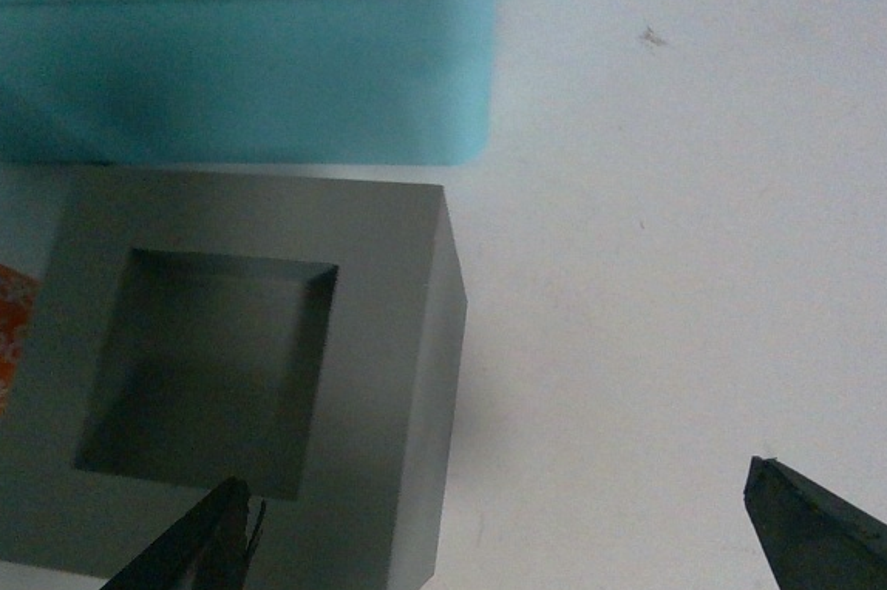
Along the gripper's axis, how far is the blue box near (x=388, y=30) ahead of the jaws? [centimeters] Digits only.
8.9
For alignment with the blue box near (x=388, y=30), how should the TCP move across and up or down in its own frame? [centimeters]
left by 1.6 / up by 6.2
